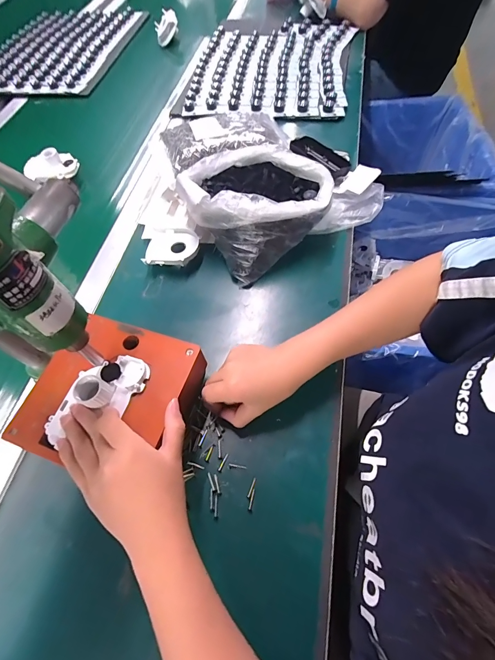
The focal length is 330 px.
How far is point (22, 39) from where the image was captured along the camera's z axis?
2.829 ft

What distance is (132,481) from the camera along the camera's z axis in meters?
0.26

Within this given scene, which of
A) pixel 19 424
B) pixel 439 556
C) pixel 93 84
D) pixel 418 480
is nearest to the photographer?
pixel 439 556

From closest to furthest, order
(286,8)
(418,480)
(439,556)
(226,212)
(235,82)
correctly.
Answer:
1. (439,556)
2. (418,480)
3. (226,212)
4. (235,82)
5. (286,8)

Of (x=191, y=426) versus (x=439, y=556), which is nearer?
(x=439, y=556)

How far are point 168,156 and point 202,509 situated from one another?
0.56 meters

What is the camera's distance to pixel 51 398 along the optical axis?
332 mm

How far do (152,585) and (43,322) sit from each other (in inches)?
7.89

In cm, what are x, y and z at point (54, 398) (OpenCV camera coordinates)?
(-19.6, 7.0, 33.2)

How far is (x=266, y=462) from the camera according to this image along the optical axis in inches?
13.87

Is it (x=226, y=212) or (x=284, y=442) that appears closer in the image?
(x=284, y=442)

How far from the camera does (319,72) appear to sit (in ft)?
2.34

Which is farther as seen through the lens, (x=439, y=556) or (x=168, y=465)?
(x=168, y=465)

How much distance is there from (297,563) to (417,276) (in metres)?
0.32

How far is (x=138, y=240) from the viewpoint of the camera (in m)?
0.52

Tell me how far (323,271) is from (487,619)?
38.7 centimetres

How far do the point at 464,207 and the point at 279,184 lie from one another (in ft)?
1.56

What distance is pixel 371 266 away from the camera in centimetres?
85.5

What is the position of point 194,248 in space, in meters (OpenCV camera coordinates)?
(-0.078, -0.120, 0.482)

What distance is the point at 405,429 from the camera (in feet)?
0.90

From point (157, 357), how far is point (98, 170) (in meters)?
0.81

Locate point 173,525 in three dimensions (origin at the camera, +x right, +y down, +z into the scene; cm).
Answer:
(-5.8, 15.2, 25.4)

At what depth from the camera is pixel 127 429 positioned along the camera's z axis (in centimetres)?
27.9
